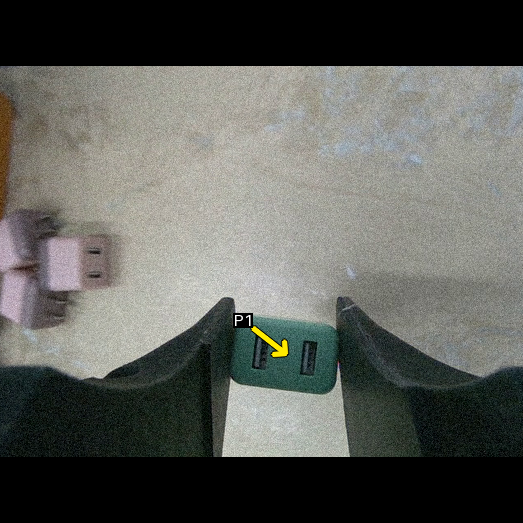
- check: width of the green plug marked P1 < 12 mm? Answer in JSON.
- {"value": false}
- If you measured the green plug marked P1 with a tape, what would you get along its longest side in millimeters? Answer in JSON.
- {"value_mm": 35}
